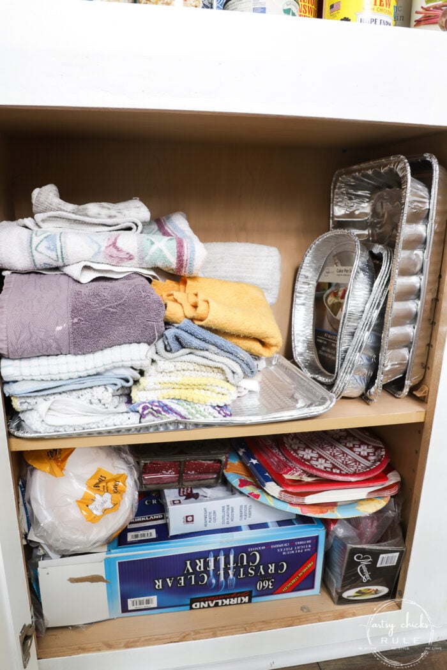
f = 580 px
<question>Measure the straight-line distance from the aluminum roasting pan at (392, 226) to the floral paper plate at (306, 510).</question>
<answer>431 mm.</answer>
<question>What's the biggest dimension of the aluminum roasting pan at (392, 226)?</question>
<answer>309 mm.</answer>
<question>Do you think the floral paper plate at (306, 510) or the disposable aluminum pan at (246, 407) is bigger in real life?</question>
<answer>The disposable aluminum pan.</answer>
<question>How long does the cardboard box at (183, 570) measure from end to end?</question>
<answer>405 mm.</answer>
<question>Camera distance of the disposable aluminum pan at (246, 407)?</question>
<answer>777 mm.</answer>
